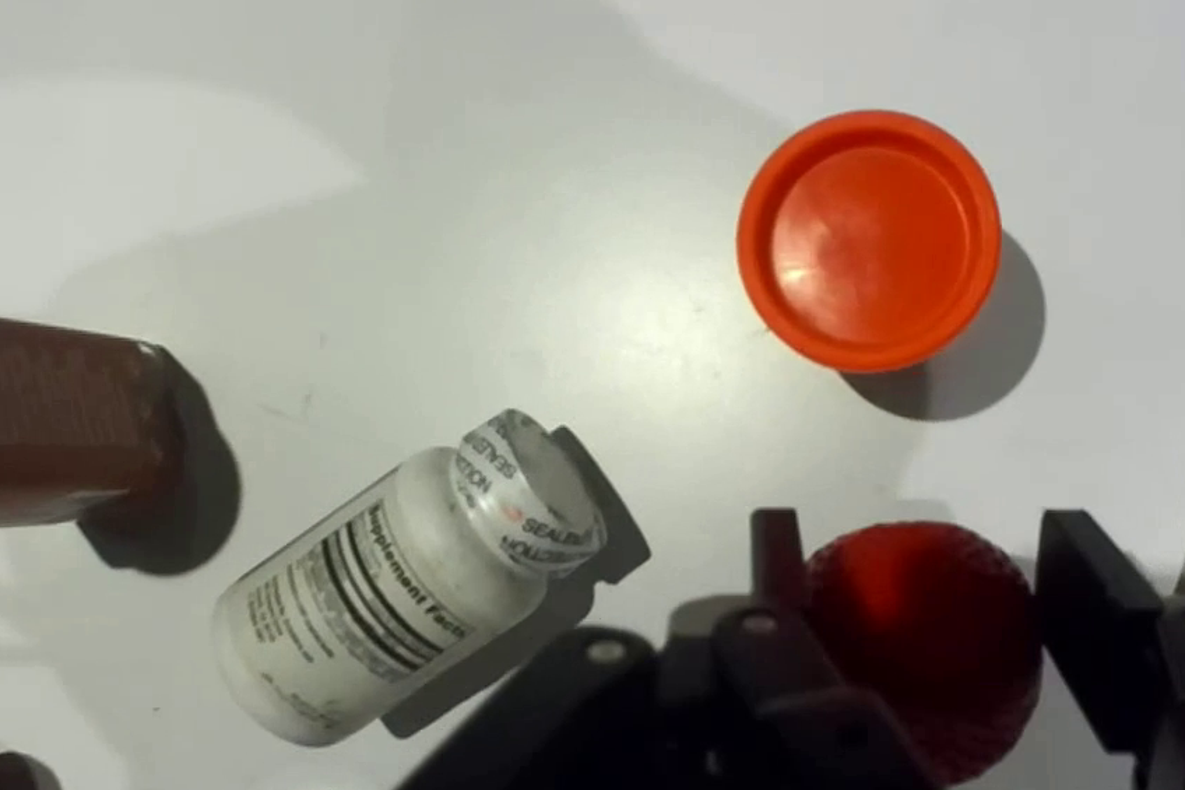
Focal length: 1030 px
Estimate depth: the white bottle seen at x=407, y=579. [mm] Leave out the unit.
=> 217
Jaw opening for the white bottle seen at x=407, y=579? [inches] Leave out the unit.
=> 1.7
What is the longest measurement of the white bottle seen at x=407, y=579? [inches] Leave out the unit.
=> 3.5
